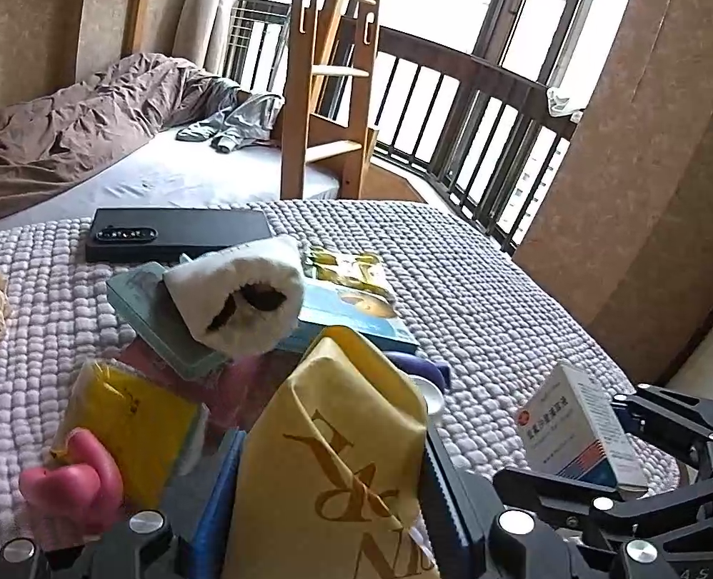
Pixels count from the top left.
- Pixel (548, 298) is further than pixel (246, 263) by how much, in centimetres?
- 25.3 cm
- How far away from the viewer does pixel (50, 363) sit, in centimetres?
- 21.0 cm
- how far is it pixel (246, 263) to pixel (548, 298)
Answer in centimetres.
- 36.5 cm
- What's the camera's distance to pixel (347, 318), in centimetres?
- 25.9 cm
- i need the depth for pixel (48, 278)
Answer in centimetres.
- 26.3 cm
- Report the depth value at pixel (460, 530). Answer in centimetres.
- 7.1 cm
